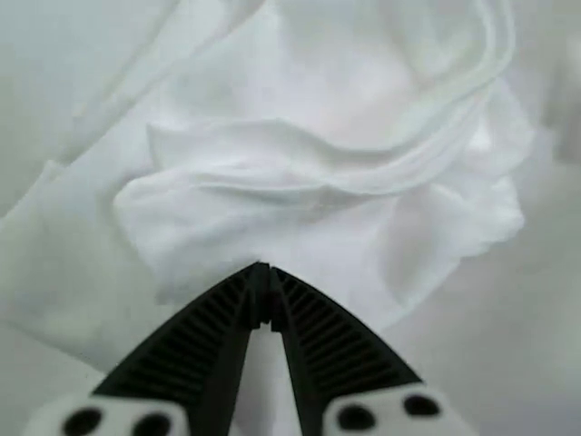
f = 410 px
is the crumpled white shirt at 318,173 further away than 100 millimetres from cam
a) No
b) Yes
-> b
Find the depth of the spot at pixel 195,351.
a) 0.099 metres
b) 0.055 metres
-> a
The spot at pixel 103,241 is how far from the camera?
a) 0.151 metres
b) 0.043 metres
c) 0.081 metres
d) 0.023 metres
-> a
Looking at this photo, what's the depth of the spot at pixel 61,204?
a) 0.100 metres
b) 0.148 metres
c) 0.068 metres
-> b
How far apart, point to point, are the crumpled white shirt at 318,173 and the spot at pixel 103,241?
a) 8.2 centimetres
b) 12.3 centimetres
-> a
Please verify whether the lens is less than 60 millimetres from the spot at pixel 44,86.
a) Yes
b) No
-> b
